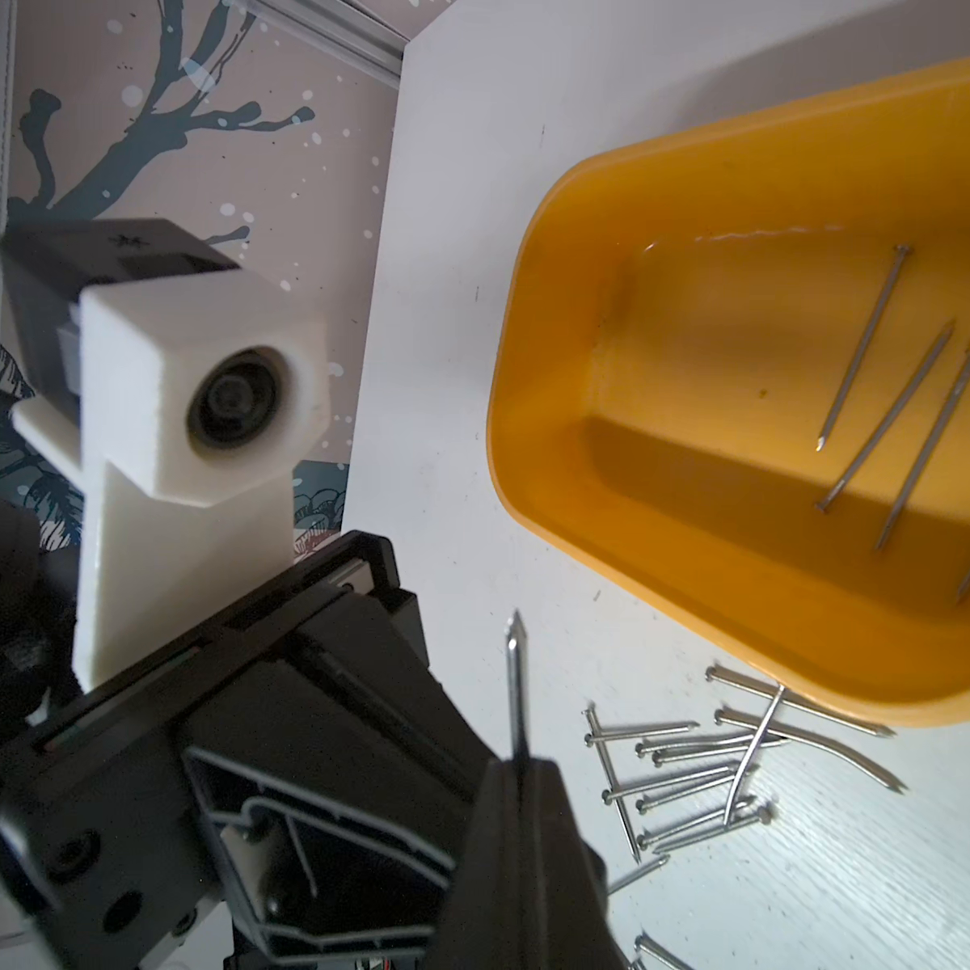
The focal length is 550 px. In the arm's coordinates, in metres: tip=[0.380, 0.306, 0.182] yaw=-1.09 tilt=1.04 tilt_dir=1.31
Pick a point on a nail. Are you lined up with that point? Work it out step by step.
Nail: at (934, 352)
Where the gripper would land if lowered vertically: (521, 790)
Gap right in the image: about 0.026 m
Gap up in the image: about 0.107 m
Image right, in the arm's axes = (cos(yaw), sin(yaw)) = (cos(-1.09), sin(-1.09)) = (0.462, -0.887)
Image up, in the arm's axes = (-sin(yaw), cos(yaw)) = (0.887, 0.462)
Move = gap right * image right + gap up * image up = 0.026 * (0.462, -0.887) + 0.107 * (0.887, 0.462) = (0.107, 0.026) m
Target = tip + move = (0.380, 0.306) + (0.107, 0.026) = (0.487, 0.332) m
Length of the move = sqrt(0.107^2 + 0.026^2) = 0.110 m
Lined up (within 0.02 m)? 0.110 >= 0.02, so no
